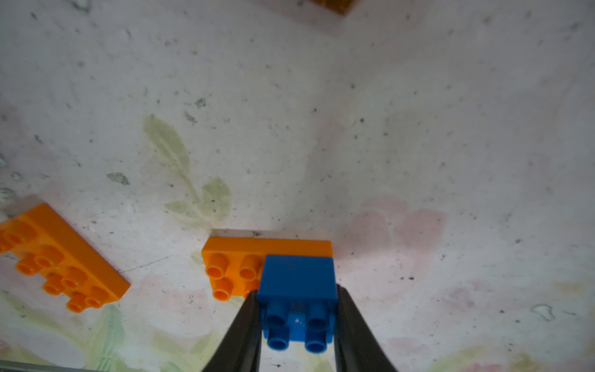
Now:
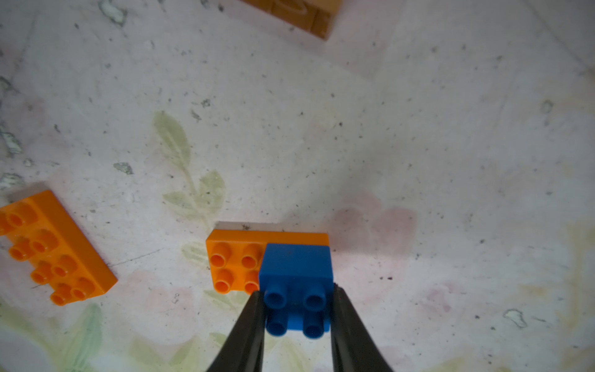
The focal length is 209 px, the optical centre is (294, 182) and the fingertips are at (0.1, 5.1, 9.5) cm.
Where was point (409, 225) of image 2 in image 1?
[437, 227]
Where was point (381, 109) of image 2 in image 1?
[412, 101]
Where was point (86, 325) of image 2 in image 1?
[108, 323]
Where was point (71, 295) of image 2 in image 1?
[86, 303]
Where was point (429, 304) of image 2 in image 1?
[452, 301]
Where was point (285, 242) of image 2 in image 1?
[285, 254]
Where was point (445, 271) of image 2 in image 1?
[472, 270]
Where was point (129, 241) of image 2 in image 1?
[136, 249]
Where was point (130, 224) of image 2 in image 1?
[135, 233]
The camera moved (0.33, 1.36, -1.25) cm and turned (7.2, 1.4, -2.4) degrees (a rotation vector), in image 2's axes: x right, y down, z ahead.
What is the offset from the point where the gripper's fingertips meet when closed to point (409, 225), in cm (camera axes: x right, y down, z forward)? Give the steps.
In image 1: (437, 227)
Lens distortion: small
Without the rotation = (437, 227) rotated by (-7.2, -1.4, 2.4) degrees = (432, 260)
Parallax in y = 260 - 225 = 35 px
Pixels from centre = 260 - 182 = 78 px
Depth = (focal length * move down - pixels from centre * move ahead) / parallax = (209 * 1.36 - 78 * (-1.25)) / 35 = (284.24 - (-97.5)) / 35 = 381.74 / 35 = 10.9 cm
Right of the camera = (x - centre x) * depth / focal length = (409 - 294) * 10.9 / 209 = 6.0 cm
Down from the camera = (y - centre y) * depth / focal length = (225 - 182) * 10.9 / 209 = 2.2 cm
Offset = (right, down, depth) - fingertips = (6.0, 2.2, 10.9) - (0.1, 5.1, 9.5) = (5.9, -2.9, 1.4) cm
Between the fingers? no
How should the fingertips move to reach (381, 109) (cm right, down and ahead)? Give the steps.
In image 1: (412, 101)
Lens distortion: small
Without the rotation = (412, 101) rotated by (-7.2, -1.4, 2.4) degrees = (404, 135)
Parallax in y = 135 - 109 = 26 px
Pixels from centre = 135 - 182 = -47 px
Depth = (focal length * move down - pixels from centre * move ahead) / parallax = (209 * 1.36 - (-47) * (-1.25)) / 26 = (284.24 - 58.75) / 26 = 225.49 / 26 = 8.7 cm
Right of the camera: about 3.6 cm
Down from the camera: about -2.8 cm
Offset = (right, down, depth) - fingertips = (3.6, -2.8, 8.7) - (0.1, 5.1, 9.5) = (3.5, -7.9, -0.8) cm
Between the fingers? no
